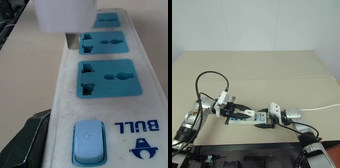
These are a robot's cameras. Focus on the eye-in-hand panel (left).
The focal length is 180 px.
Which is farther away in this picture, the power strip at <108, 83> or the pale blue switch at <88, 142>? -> The power strip.
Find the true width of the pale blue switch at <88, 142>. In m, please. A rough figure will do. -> Approximately 0.01 metres.
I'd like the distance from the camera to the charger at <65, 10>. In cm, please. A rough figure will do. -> Approximately 6 centimetres.
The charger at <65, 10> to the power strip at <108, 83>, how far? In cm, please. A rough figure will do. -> Approximately 4 centimetres.
